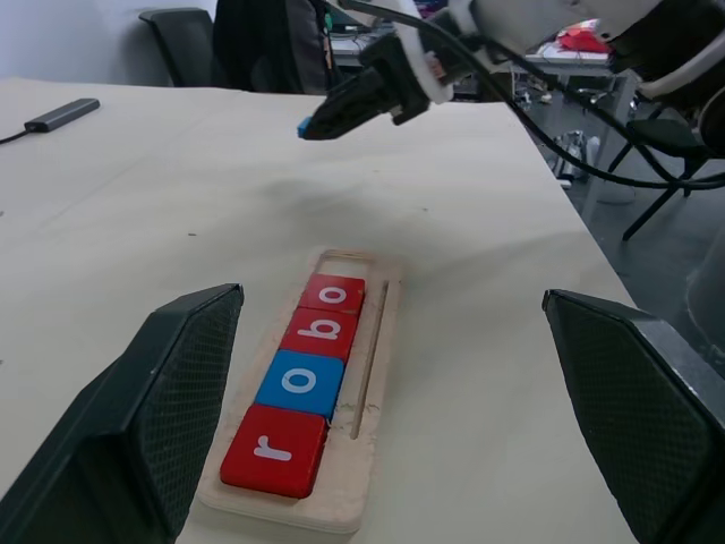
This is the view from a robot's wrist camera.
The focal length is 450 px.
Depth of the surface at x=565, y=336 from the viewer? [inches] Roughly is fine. 4
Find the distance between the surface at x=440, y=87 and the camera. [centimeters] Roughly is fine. 29
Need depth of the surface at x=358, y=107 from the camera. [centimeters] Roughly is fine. 33
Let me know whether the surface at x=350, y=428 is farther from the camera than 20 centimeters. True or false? False
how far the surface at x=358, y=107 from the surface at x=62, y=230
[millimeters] 226
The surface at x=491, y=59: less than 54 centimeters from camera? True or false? True
